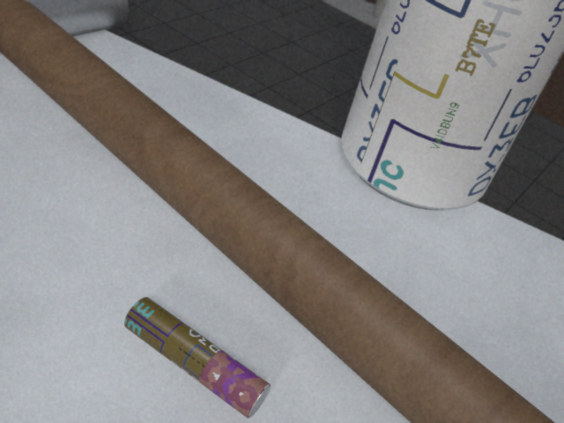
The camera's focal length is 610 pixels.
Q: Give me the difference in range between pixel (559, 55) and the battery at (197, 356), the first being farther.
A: 0.05 meters.
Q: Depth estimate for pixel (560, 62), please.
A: 2.87 meters.
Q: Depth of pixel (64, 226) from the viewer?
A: 0.20 meters.
